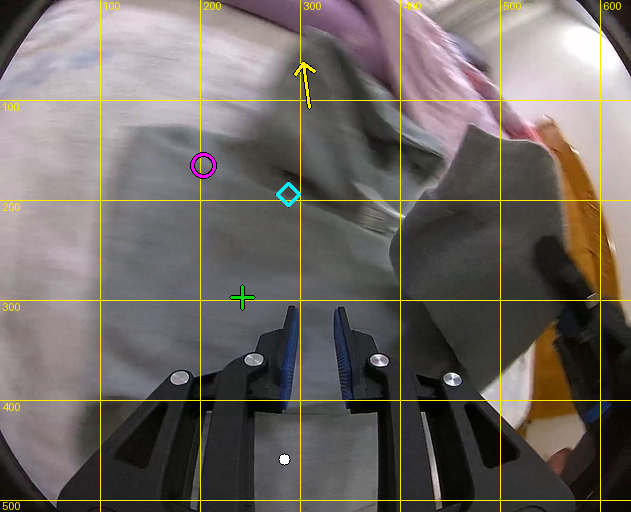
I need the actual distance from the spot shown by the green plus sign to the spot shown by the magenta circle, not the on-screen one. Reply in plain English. Measured in 3D, the distance from the spot shown by the green plus sign to the spot shown by the magenta circle is 11.6 centimeters.
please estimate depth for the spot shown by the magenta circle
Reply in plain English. The camera sees the spot shown by the magenta circle at a depth of 18.0 centimeters.
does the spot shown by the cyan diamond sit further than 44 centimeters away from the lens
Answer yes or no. no
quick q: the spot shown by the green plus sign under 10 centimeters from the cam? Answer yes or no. no
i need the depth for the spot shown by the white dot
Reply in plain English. The camera sees the spot shown by the white dot at a depth of 15.0 centimeters.
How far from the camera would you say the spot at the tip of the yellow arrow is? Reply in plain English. From the viewpoint of this photo, the spot at the tip of the yellow arrow is 17.5 centimeters away.
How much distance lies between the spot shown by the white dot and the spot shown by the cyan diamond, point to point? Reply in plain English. The distance separating the spot shown by the white dot and the spot shown by the cyan diamond is roughly 24.0 centimeters.
